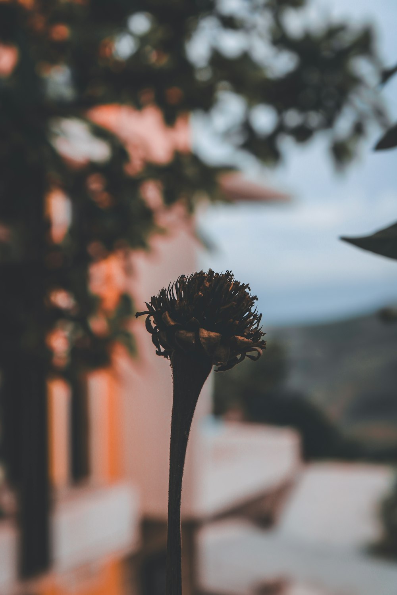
Operator: how long the dried seed pod is?
(a) 1.6 centimeters
(b) 7.5 centimeters
(c) 16.2 centimeters
(d) 3.5 centimeters
Robot: (d)
